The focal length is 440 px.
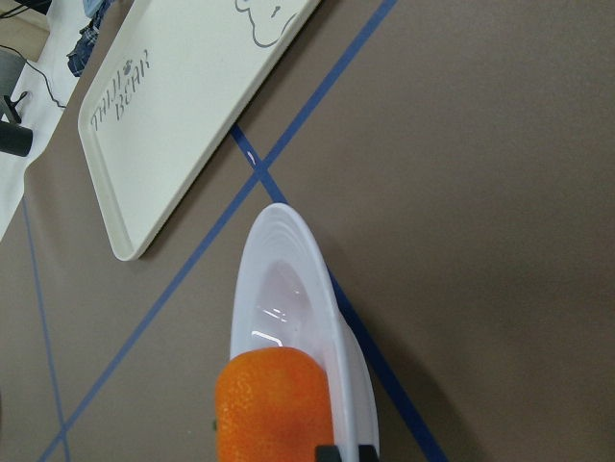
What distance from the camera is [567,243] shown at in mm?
201

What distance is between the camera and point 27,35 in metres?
1.090

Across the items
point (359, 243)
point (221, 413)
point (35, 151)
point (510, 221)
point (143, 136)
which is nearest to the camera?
point (221, 413)

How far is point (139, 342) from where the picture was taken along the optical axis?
16.61 inches

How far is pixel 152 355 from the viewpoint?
0.405 meters

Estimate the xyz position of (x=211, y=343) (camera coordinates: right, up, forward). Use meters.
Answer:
(-0.077, -0.090, 0.353)

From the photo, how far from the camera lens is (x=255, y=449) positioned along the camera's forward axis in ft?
0.595

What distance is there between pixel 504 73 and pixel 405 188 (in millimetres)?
78

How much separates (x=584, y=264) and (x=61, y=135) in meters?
0.667

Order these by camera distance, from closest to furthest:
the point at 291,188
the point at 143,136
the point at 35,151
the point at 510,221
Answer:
1. the point at 510,221
2. the point at 291,188
3. the point at 143,136
4. the point at 35,151

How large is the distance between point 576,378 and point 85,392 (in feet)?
1.547

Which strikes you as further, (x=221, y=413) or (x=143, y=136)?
(x=143, y=136)

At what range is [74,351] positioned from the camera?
0.509 metres

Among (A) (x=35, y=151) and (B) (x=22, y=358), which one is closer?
(B) (x=22, y=358)

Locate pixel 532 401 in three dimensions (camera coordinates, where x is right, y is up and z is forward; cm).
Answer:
(10.0, -7.7, 19.8)

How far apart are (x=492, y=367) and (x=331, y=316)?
101 mm

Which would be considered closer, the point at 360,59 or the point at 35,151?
the point at 360,59

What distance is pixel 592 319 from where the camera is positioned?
0.621ft

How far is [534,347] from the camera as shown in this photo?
201mm

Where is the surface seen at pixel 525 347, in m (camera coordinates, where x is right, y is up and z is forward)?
(0.099, -0.054, 0.203)

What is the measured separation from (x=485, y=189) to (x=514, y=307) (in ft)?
0.199

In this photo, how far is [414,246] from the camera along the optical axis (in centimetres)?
24.7

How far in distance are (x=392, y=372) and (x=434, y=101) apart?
15.4 centimetres
